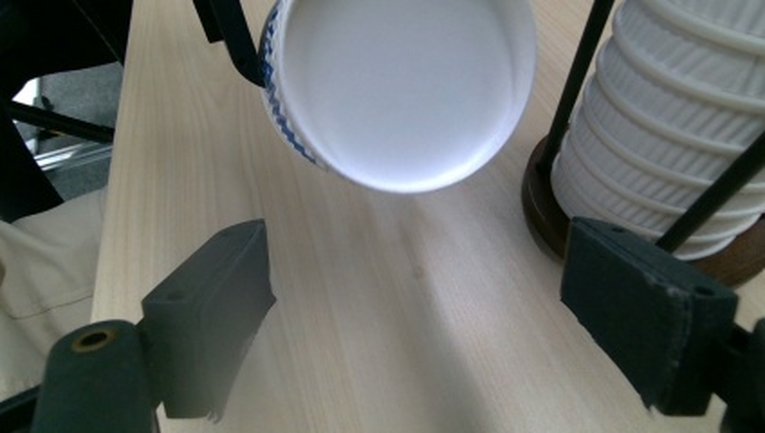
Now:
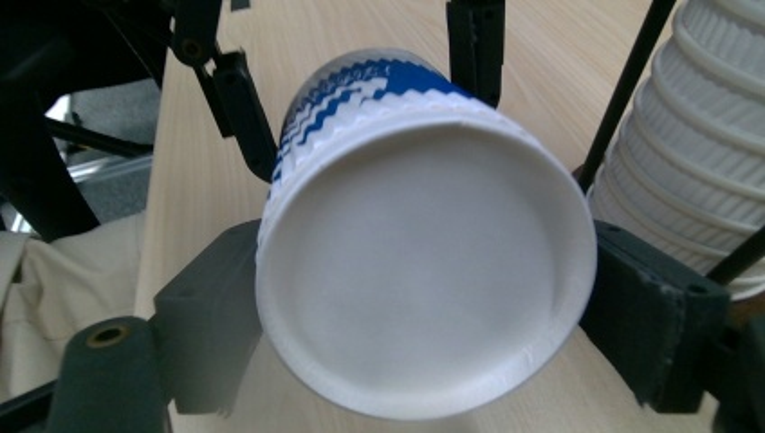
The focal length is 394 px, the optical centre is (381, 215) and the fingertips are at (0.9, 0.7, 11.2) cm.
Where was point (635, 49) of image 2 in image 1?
[590, 22]
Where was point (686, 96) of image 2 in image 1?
[644, 48]
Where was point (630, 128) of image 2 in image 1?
[593, 87]
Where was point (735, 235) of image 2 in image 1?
[691, 190]
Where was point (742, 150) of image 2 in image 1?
[697, 101]
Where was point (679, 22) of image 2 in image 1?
out of view
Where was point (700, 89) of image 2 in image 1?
[658, 40]
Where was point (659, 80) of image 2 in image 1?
[620, 36]
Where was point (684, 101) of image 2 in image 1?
[642, 54]
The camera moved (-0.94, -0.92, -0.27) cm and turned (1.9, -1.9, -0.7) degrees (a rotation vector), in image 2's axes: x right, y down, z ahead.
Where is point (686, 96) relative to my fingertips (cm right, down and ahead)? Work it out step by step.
Same point in image 1: (644, 48)
Lens distortion: small
Corrected for the turn = (644, 48) rotated by (-1.9, 1.9, 0.7) degrees = (662, 63)
Disparity in y = 63 - 96 = -33 px
Pixels from centre = 63 - 215 = -152 px
Depth = (focal length × move down - pixels from centre × move ahead) / disparity = (394 × (-0.92) - (-152) × (-0.27)) / (-33) = (-362.48 - 41.04) / (-33) = -403.52 / (-33) = 12.2 cm
Right of the camera ≈ 9.6 cm
Down from the camera ≈ -3.7 cm
From the fingertips = (right, down, depth) - fingertips = (9.6, -3.7, 12.2) - (0.9, 0.7, 11.2) = (8.7, -4.4, 1.0) cm
Between the fingers? no
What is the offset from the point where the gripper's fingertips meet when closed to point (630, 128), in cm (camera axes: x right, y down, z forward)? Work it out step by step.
Same point in image 1: (593, 87)
Lens distortion: small
Corrected for the turn = (593, 87) rotated by (-1.9, 1.9, 0.7) degrees = (609, 102)
Disparity in y = 102 - 128 = -26 px
Pixels from centre = 102 - 215 = -113 px
Depth = (focal length × move down - pixels from centre × move ahead) / disparity = (394 × (-0.92) - (-113) × (-0.27)) / (-26) = (-362.48 - 30.51) / (-26) = -392.99 / (-26) = 15.1 cm
Right of the camera = (x - centre x) × depth / focal length = (630 - 381) × 15.1 / 394 = 9.5 cm
Down from the camera = (y - centre y) × depth / focal length = (128 - 215) × 15.1 / 394 = -3.3 cm
From the fingertips = (right, down, depth) - fingertips = (9.5, -3.3, 15.1) - (0.9, 0.7, 11.2) = (8.6, -4.0, 3.9) cm
Between the fingers? no
